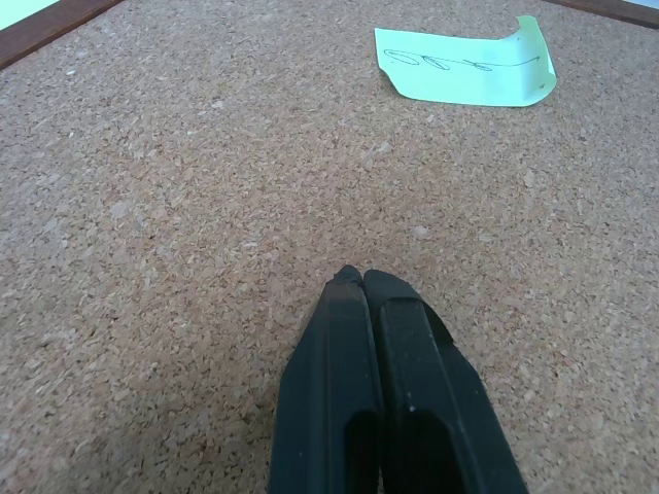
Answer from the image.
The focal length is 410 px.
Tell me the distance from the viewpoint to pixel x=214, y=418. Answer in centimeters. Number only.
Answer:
8.6
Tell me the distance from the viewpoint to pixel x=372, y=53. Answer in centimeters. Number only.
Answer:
16.8
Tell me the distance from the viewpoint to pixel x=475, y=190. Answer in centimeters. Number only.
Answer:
12.8
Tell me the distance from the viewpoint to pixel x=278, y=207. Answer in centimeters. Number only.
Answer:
11.8
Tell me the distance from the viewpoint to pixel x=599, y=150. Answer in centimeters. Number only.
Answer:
14.4
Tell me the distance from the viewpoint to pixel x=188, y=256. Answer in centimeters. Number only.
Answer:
10.7
